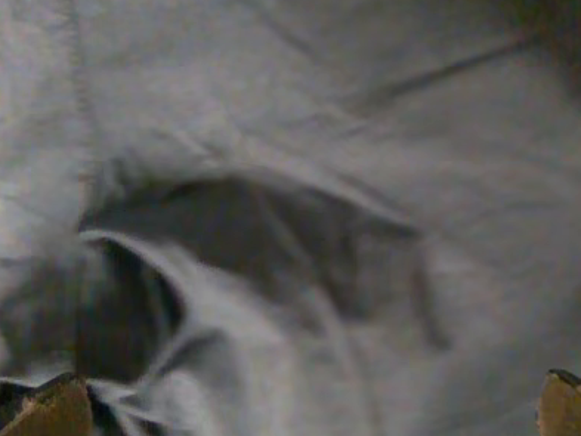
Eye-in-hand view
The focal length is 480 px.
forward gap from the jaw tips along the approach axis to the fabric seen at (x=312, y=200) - 12.0 cm.
